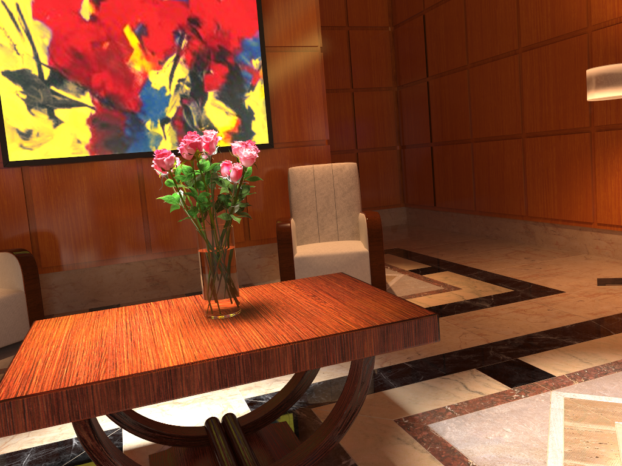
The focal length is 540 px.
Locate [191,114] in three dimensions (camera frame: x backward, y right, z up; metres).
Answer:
(-4.24, -0.94, 0.76)

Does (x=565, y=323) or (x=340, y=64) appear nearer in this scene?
(x=565, y=323)

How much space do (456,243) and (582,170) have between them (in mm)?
1552

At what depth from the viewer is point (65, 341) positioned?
1602mm

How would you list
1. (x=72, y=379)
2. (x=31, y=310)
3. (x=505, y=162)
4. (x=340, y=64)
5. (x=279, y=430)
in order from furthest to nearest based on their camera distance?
(x=340, y=64), (x=505, y=162), (x=31, y=310), (x=279, y=430), (x=72, y=379)

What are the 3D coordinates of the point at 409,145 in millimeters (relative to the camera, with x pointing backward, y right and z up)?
(-7214, 1323, 880)

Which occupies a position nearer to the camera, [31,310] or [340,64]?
[31,310]

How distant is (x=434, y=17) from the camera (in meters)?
6.32

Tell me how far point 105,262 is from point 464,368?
2873mm

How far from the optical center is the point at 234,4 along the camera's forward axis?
4294 millimetres

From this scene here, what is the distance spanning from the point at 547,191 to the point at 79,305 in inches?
163

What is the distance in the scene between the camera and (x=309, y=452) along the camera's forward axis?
5.35 ft

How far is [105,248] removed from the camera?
13.6 feet

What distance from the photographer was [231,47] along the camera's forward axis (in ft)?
14.1

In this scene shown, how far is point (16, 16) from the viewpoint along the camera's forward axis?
3.79 m

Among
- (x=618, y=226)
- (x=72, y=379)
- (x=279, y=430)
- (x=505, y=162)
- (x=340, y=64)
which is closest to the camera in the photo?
(x=72, y=379)

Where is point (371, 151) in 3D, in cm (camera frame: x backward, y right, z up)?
(-729, 82, 81)

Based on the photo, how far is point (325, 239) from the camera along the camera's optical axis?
411 cm

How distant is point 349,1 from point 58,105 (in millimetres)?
4356

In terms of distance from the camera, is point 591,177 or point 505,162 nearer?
point 591,177

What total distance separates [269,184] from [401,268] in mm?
1359

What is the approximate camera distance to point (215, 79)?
169 inches

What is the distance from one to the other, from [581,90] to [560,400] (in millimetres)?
3207
